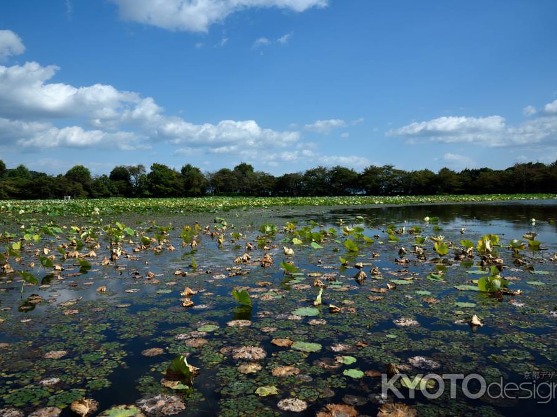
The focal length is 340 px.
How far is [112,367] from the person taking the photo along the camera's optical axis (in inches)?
89.5

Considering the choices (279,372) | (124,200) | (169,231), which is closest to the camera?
(279,372)

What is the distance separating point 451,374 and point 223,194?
255 ft

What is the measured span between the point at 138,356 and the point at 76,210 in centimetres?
1787

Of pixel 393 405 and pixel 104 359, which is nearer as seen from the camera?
pixel 393 405

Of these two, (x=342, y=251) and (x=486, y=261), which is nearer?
(x=486, y=261)

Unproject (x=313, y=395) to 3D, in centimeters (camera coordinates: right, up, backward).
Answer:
(20, -105, -194)

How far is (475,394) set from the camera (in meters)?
1.96

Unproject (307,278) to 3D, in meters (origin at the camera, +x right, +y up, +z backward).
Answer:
(0.38, -0.95, -4.63)

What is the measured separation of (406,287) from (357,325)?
1.45m

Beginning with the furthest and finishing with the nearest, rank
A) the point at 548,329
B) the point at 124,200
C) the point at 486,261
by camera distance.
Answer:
the point at 124,200
the point at 486,261
the point at 548,329

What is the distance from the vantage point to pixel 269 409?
6.01 ft

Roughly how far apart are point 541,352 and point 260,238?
18.5 ft

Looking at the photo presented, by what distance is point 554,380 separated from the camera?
2103mm

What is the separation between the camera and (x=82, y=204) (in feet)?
74.9

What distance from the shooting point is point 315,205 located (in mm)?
27830

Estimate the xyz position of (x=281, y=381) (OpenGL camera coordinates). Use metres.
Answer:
(0.01, -1.06, -2.10)

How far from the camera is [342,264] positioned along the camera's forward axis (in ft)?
18.0

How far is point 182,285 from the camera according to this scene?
14.1 ft

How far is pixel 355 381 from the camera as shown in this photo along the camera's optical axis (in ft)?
6.85

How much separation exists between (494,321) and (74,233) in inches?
381

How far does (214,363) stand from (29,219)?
14.3 m

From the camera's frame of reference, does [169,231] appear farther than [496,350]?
Yes
